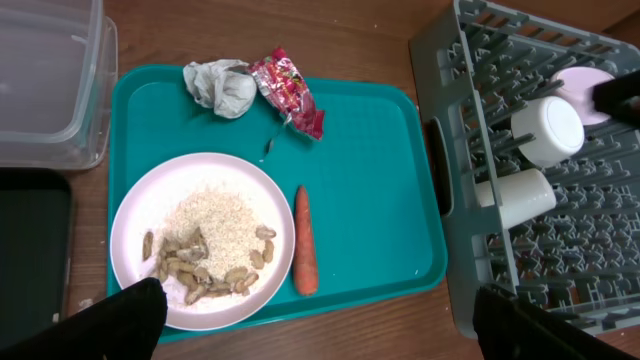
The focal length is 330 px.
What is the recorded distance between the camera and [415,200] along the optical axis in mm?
482

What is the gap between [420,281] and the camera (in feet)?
1.453

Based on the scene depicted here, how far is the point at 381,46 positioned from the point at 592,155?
45.1cm

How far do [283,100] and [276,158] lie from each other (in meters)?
0.075

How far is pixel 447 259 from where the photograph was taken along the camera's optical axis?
1.500ft

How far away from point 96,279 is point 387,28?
0.550 metres

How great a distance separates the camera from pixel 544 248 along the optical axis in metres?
0.518

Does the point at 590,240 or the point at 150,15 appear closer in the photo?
the point at 150,15

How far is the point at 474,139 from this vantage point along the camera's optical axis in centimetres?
45.0

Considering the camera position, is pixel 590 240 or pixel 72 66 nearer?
pixel 72 66

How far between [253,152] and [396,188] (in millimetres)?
211

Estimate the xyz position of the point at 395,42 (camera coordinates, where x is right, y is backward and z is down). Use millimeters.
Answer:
(128, -557, -238)

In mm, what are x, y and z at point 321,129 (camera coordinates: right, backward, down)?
(1, -414, -65)

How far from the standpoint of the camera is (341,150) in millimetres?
458

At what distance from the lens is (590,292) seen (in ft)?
1.745

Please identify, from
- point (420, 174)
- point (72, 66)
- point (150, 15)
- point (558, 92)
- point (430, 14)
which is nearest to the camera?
point (72, 66)

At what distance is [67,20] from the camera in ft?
1.186
